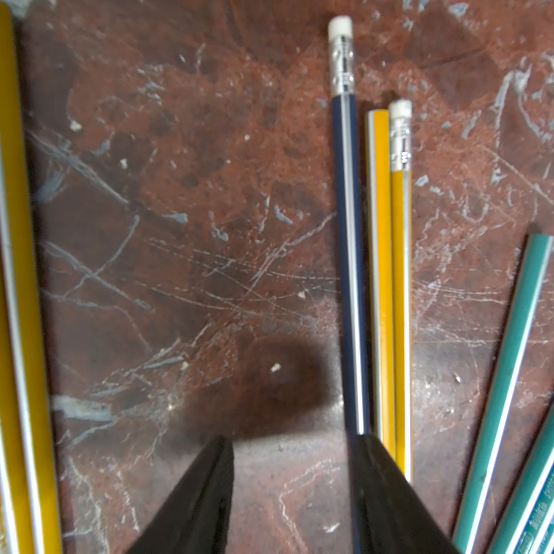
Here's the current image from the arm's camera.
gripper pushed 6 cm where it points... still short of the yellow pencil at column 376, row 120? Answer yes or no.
No.
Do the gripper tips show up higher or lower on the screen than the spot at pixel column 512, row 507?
Higher.
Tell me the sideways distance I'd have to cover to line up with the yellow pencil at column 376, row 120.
Right by 2.5 cm.
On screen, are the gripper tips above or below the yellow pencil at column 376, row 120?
Below.
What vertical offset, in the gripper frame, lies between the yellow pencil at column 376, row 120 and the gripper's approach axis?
Up by 8.5 cm.
